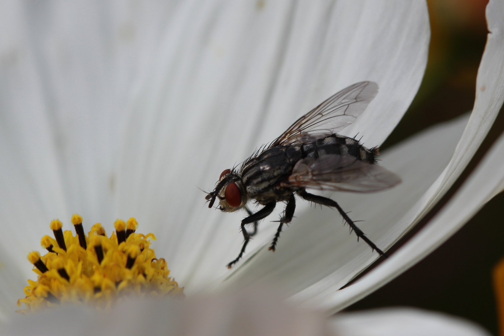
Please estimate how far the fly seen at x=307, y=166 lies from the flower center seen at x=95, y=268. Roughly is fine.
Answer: 15mm
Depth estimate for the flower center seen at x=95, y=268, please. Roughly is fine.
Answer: 54mm
